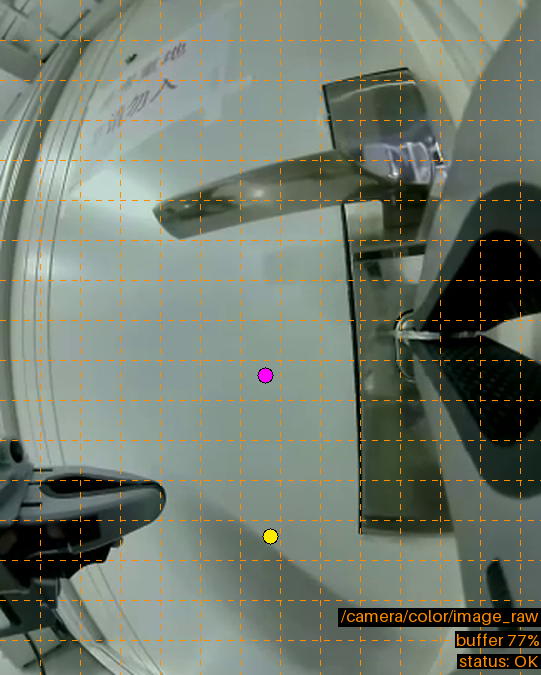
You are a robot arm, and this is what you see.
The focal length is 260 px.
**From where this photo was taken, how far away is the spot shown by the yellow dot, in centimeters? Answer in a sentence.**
The spot shown by the yellow dot is at a depth of 18.3 cm.

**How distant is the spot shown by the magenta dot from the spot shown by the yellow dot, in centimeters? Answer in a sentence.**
Taking depth into account, the spot shown by the yellow dot and the spot shown by the magenta dot are 13.7 cm apart.

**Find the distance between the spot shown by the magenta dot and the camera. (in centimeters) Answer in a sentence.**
Looking through the camera, the spot shown by the magenta dot is about 18.2 cm away.

